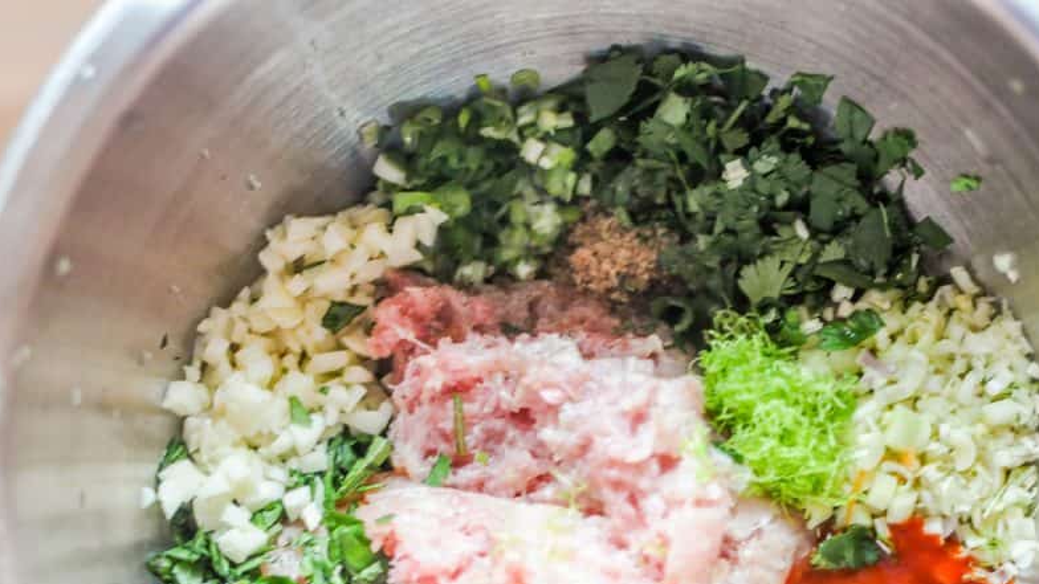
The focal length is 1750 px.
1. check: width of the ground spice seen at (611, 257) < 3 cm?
Yep.
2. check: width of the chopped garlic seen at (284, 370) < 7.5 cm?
Yep.
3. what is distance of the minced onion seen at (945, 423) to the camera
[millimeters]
353 mm.
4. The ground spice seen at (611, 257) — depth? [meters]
0.367 m.
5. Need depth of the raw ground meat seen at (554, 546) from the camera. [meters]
0.334 m.
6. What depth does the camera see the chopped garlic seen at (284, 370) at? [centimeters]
35.9 cm.
